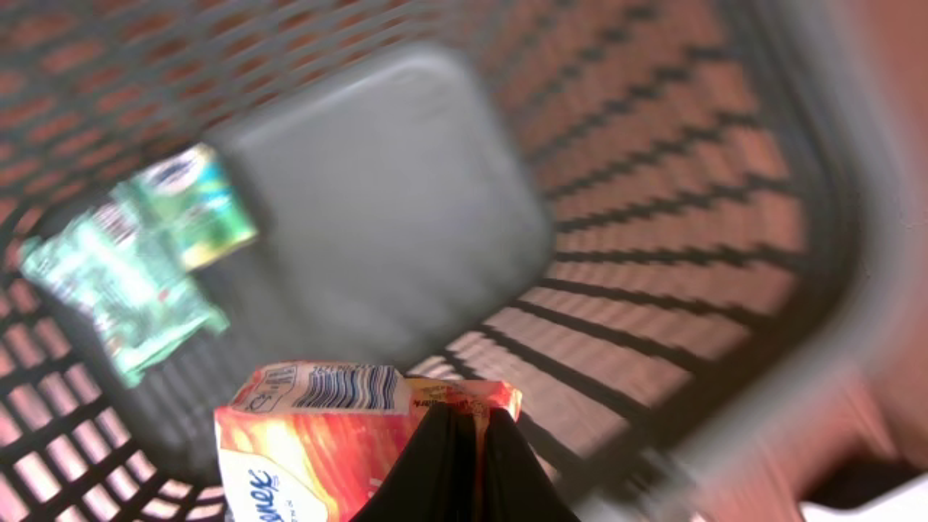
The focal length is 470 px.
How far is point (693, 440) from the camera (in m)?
0.165
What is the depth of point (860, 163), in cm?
18.5
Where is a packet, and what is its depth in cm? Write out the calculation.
Position in the image: (181, 187)
Endpoints: (167, 159), (220, 256)
Size in the image = sqrt((220 - 167)**2 + (256 - 159)**2) = 111 px
Physical size ~ 7.5 cm
Depth = focal length * physical size / size in the image = 470 * 7.5 / 111 = 31.8 cm
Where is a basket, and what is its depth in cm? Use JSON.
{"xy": [698, 261], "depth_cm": 26.7}
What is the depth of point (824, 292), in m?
0.195
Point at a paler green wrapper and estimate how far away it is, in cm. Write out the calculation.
Position in the image: (105, 266)
Endpoints: (72, 222), (167, 356)
Size in the image = sqrt((167 - 72)**2 + (356 - 222)**2) = 164 px
Physical size ~ 11.0 cm
Depth = focal length * physical size / size in the image = 470 * 11.0 / 164 = 31.5 cm
